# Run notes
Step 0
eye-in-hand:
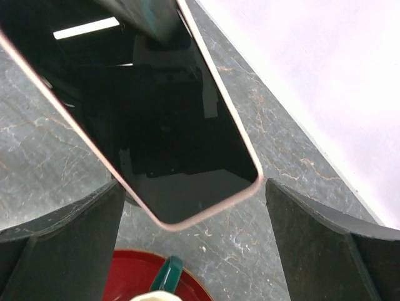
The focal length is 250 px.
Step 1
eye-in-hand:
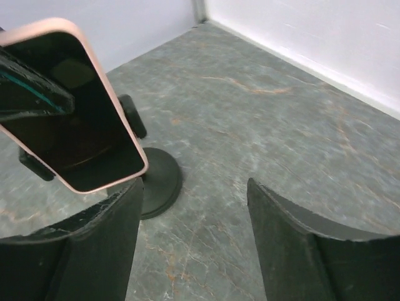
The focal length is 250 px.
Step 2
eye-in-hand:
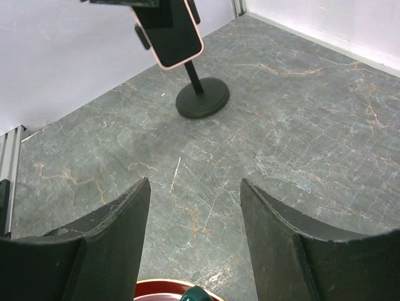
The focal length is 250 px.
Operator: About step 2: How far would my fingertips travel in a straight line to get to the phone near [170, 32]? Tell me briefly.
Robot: 28.4 cm in a straight line.
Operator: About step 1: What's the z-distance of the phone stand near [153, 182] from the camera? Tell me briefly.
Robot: Maybe 35.0 cm.
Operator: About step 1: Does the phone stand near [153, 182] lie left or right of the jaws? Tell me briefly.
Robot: Left, judging by the image.
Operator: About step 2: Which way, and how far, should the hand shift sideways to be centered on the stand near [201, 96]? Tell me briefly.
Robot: About 0.9 cm to the right.
